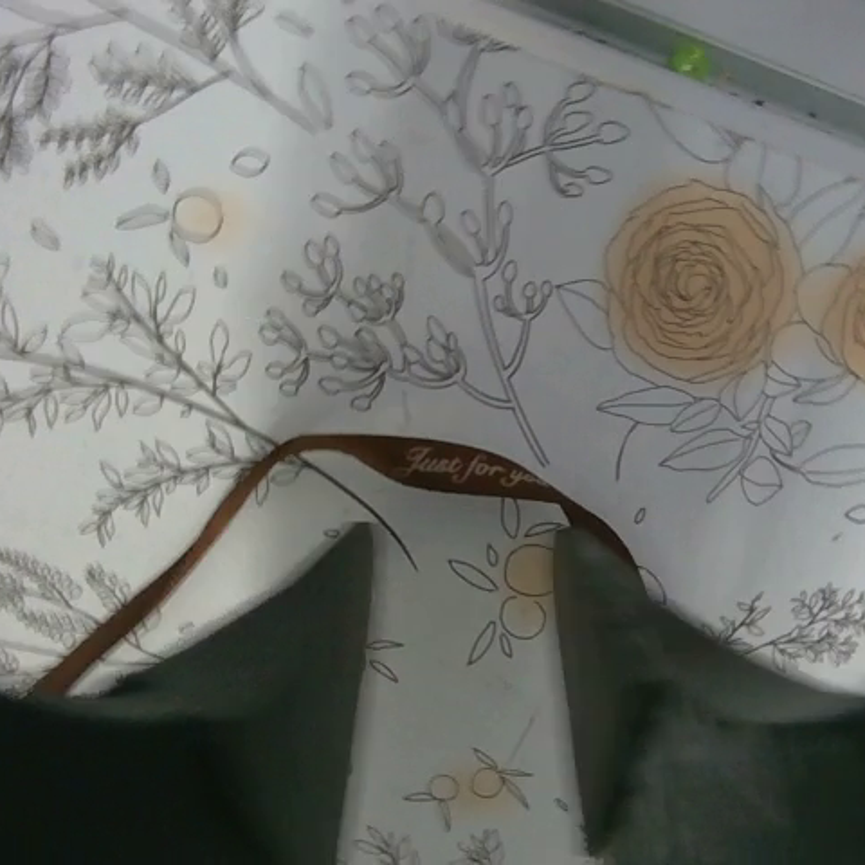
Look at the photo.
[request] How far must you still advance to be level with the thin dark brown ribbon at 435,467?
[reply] Roughly 1.2 centimetres ahead of the tips.
